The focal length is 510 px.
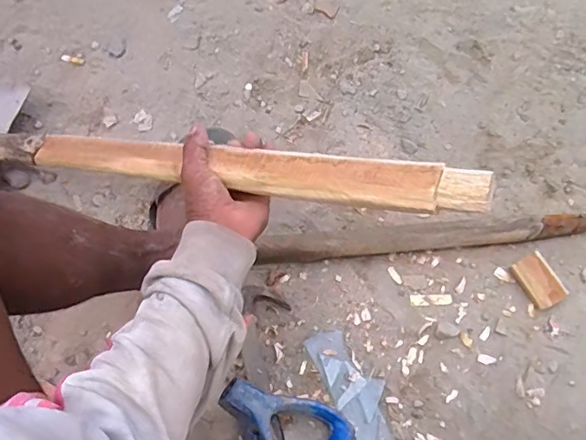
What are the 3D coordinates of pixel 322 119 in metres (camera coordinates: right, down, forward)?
(0.047, -0.163, 0.820)

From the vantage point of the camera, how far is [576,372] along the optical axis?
0.72 metres

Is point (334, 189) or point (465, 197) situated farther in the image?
point (334, 189)

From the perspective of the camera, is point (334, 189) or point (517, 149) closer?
point (334, 189)

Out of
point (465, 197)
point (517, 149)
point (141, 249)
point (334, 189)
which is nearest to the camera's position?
point (465, 197)

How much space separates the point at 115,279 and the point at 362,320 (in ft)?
1.14

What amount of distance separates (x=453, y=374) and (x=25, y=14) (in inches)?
35.49

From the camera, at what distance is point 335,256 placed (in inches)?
29.01

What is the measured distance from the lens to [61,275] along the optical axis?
447 millimetres

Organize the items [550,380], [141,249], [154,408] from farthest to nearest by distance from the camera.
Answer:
[550,380] → [141,249] → [154,408]

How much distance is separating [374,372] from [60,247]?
1.458 feet

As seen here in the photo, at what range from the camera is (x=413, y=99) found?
837mm

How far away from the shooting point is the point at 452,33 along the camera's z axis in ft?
2.88

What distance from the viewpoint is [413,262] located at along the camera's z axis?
75.8 centimetres

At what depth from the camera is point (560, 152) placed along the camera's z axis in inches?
32.15

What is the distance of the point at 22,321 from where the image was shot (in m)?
0.70

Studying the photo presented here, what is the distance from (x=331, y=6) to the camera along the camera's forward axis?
89.1 centimetres

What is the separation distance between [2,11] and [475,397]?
0.98m

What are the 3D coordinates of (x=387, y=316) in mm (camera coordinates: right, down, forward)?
(134, 138, 724)

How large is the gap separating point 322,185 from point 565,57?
645mm

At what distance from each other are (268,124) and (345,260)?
0.25m

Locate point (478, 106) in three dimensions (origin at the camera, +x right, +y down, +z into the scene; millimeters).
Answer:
(307, -187, 838)

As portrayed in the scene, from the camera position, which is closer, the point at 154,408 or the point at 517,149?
the point at 154,408
